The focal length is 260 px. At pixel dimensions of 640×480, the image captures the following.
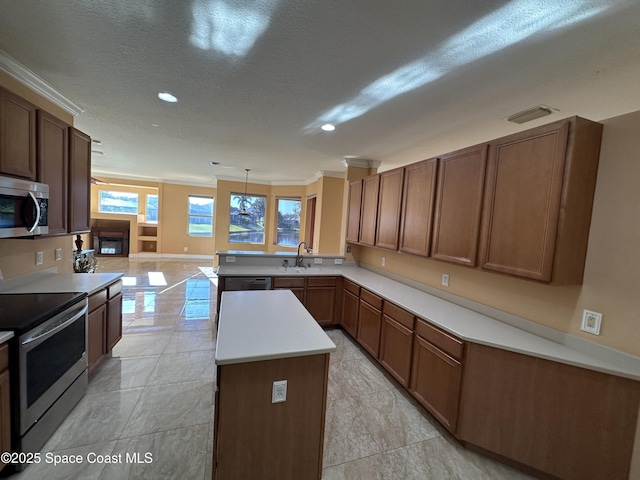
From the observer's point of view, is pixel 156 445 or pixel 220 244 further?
pixel 220 244

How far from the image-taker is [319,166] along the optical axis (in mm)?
5320

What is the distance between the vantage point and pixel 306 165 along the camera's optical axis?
17.4ft

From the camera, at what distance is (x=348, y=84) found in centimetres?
207

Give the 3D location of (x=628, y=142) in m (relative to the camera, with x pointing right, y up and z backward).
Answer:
(1.87, 0.59, -1.60)

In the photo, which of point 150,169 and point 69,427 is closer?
point 69,427

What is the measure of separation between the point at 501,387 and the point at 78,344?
3155 millimetres

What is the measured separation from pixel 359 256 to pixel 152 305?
358cm

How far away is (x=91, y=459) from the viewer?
1.68m

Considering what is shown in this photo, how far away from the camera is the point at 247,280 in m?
3.46

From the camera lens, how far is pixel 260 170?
629 cm

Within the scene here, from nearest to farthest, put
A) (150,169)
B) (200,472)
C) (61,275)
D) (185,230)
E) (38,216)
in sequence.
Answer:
(200,472)
(38,216)
(61,275)
(150,169)
(185,230)

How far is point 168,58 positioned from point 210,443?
2.71 metres

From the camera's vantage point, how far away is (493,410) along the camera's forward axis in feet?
5.96

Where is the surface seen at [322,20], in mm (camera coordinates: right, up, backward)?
(14, 1186, -1429)

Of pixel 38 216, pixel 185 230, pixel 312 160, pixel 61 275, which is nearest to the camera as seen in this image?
pixel 38 216

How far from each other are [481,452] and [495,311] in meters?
1.05

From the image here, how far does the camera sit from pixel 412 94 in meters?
2.14

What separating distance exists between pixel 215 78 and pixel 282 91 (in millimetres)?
532

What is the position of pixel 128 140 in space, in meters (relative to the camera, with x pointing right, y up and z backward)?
(-2.99, 1.55, -4.12)

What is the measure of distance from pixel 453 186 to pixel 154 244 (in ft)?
32.2

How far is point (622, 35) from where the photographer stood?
54.4 inches
